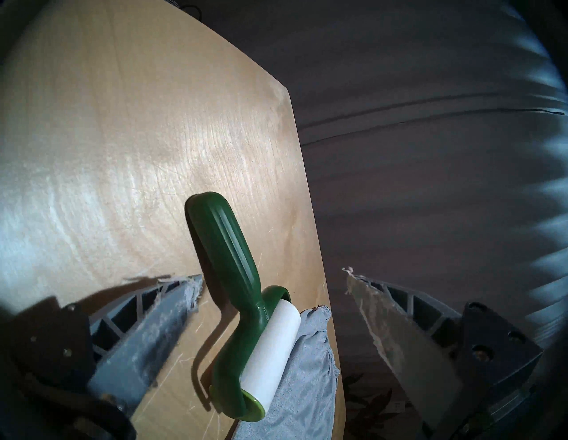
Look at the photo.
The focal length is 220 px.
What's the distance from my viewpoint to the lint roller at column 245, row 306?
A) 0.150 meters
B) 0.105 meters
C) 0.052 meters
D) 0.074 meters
A)
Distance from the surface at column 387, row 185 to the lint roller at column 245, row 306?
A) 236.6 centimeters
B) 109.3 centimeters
B)
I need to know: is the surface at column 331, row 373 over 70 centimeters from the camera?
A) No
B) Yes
A)
